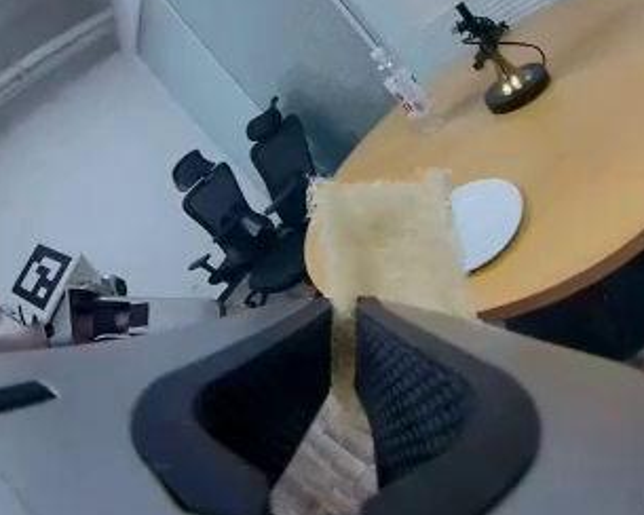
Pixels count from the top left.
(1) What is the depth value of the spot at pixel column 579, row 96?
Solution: Around 34.3 cm.
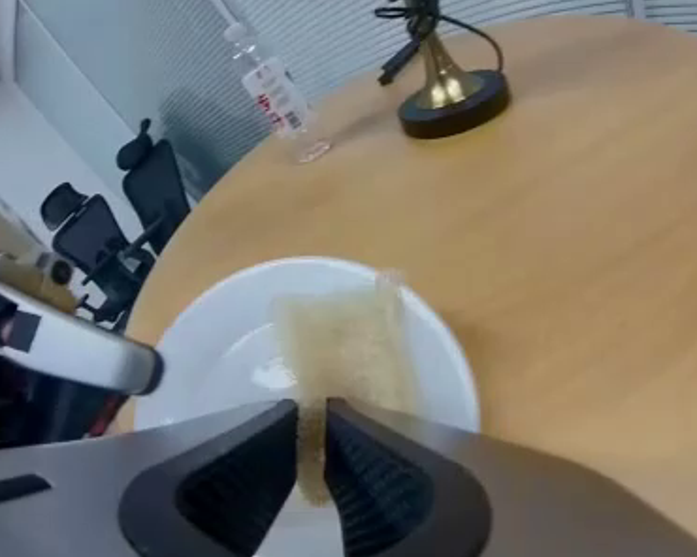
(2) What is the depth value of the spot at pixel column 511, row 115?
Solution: Around 24.6 cm.
